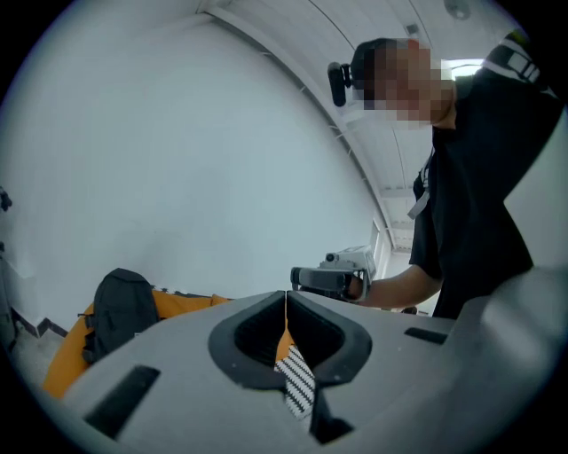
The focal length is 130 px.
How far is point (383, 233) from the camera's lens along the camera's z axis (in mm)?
3677

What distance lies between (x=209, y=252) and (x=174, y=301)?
30.7cm

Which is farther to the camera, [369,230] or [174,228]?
[369,230]

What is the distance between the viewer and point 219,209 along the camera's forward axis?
0.72m

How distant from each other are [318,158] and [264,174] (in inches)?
28.03

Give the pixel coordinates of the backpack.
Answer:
(121,310)

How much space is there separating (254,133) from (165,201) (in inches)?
28.48

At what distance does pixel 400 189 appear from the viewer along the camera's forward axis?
2.08 metres

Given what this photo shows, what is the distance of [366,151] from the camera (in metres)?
1.69

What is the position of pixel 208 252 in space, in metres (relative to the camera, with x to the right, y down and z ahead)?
(-0.426, 0.142, 0.677)

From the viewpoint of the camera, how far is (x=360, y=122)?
131.0 centimetres

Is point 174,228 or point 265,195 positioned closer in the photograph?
point 174,228

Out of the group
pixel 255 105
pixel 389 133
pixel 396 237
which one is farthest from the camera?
pixel 396 237

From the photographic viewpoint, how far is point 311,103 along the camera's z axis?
1199 millimetres

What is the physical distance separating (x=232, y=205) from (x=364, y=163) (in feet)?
6.48

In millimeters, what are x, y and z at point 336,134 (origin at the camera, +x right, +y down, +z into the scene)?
(683, -1223, 1496)

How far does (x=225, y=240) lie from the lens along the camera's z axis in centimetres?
74.5

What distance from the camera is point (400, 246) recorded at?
4.61 m
